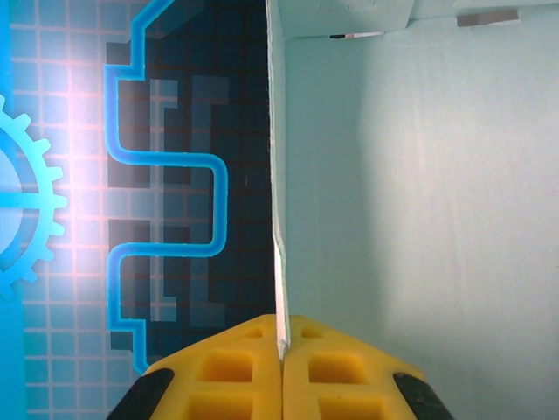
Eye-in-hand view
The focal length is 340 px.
Operator: What's the distance to pixel [128, 298] from the camera position?
Robot: About 44 cm
Operator: How far is pixel [175, 113] from where the picture was taken?
Robot: About 42 cm
Operator: what is distance of pixel [103, 325] to the camera
Robot: About 45 cm
Operator: distance camera pixel [178, 253]
Robot: About 44 cm
Operator: Camera-to-pixel [11, 157] range?
Robot: About 41 cm
